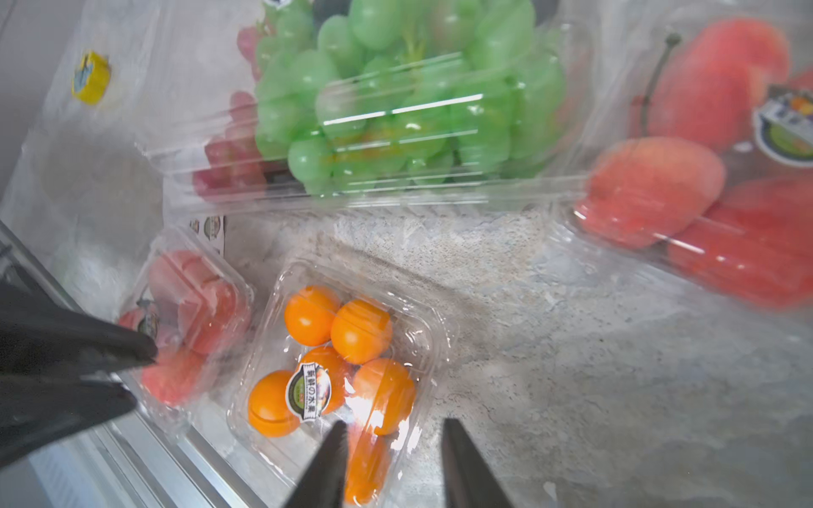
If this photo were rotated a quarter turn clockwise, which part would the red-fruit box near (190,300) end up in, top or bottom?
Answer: top
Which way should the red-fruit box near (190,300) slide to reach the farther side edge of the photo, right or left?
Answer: right
